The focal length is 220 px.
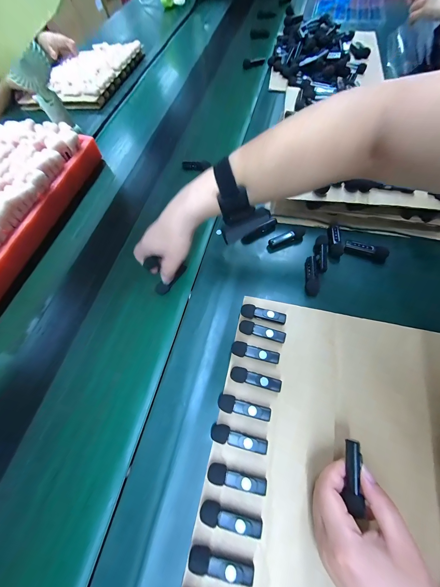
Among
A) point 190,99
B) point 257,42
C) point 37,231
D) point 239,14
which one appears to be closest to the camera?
point 37,231

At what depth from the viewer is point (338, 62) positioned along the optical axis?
557 mm

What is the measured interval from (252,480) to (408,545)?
0.133 meters

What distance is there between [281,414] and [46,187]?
574 mm

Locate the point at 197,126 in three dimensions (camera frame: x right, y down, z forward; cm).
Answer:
(-8.7, -63.9, 85.5)

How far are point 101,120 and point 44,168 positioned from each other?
34.0 cm

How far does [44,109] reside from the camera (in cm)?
52.1

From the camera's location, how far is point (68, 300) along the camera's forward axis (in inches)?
41.20

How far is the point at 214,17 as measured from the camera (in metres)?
1.058

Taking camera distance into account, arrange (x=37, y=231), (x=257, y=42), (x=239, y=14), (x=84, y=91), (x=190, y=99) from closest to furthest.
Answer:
(x=37, y=231)
(x=84, y=91)
(x=257, y=42)
(x=239, y=14)
(x=190, y=99)

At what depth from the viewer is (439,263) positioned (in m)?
0.348

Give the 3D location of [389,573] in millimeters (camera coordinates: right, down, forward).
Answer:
(131, 215, 172)

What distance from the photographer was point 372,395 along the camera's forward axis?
0.297 meters

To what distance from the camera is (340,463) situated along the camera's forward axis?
0.233 metres

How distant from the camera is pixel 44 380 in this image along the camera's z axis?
2.858 ft

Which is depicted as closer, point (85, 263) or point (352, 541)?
point (352, 541)

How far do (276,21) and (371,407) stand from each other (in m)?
1.142

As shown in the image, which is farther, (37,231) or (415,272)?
(37,231)

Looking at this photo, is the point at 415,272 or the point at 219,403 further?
the point at 415,272

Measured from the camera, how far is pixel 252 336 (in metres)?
0.316

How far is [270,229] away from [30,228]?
449mm

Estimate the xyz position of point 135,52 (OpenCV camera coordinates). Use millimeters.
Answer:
(-280, -796, 739)

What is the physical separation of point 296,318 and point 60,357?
1045mm
